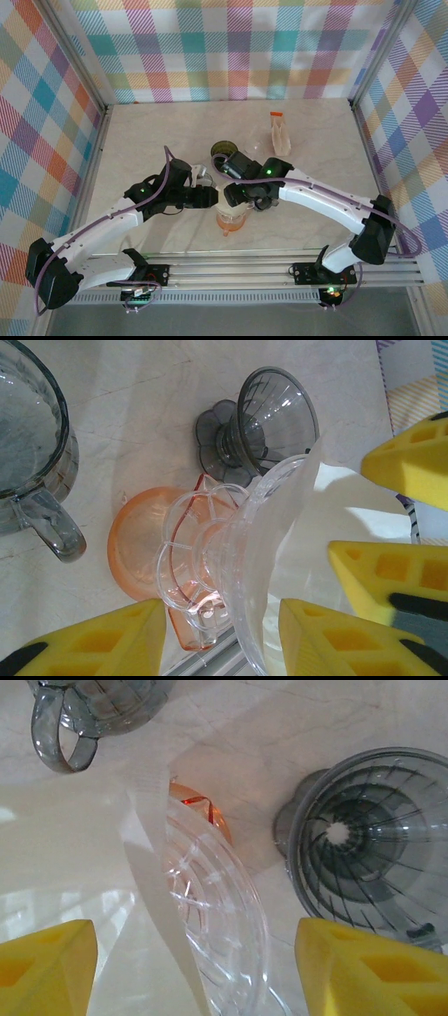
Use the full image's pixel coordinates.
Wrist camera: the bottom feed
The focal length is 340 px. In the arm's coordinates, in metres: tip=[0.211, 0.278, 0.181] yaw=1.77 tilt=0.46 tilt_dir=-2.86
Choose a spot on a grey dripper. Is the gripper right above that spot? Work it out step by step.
Grey dripper: pixel (376, 843)
Spot straight below the gripper: (202, 854)
Gap right in the image: about 0.118 m
Gap up in the image: about 0.010 m
Image right, in the arm's axes = (cos(yaw), sin(yaw)) = (cos(1.77), sin(1.77)) = (-0.198, 0.980)
Image up, in the arm's axes = (-sin(yaw), cos(yaw)) = (-0.980, -0.198)
Move = gap right * image right + gap up * image up = 0.118 * (-0.198, 0.980) + 0.010 * (-0.980, -0.198) = (-0.033, 0.114) m
Target = tip + move = (0.211, 0.278) + (-0.033, 0.114) = (0.178, 0.392) m
Distance to move = sqrt((-0.033)^2 + 0.114^2) = 0.119 m
Lined up (within 0.02 m)? 0.119 >= 0.02, so no
